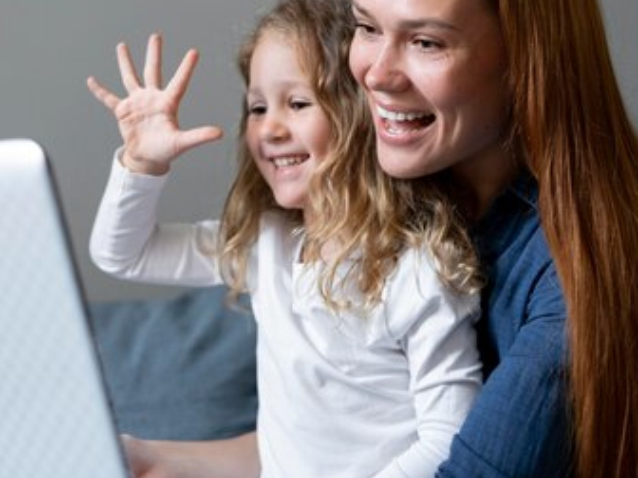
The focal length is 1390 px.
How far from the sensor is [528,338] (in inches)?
49.6

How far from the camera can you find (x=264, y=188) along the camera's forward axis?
5.33 feet

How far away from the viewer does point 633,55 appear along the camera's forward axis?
2311 mm

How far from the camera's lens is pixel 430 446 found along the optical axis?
1289mm

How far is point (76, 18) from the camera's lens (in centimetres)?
203

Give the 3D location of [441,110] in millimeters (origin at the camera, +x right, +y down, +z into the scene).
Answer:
(114, -120, 1309)

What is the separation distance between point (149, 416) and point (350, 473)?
1.49 ft

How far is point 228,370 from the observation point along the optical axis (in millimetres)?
1837

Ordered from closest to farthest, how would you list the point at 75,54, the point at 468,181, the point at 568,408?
1. the point at 568,408
2. the point at 468,181
3. the point at 75,54

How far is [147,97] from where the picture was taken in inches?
59.3

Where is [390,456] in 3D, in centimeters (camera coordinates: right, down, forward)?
(7, 22, 140)

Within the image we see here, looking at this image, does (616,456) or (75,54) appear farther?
(75,54)

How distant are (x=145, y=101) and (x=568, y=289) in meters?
0.52

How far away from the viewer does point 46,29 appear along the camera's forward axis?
6.63 ft

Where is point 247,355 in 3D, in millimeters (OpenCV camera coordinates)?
(-95, 156, 1855)

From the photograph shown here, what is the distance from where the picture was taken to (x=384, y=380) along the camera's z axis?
140cm

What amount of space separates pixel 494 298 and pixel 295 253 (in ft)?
0.90

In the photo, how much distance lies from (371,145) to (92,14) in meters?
0.71

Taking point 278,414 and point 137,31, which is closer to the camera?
point 278,414

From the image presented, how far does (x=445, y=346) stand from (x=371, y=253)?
0.13m

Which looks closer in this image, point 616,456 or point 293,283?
point 616,456

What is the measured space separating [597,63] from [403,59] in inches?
7.0

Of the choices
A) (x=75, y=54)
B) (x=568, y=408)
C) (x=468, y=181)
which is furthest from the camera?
(x=75, y=54)
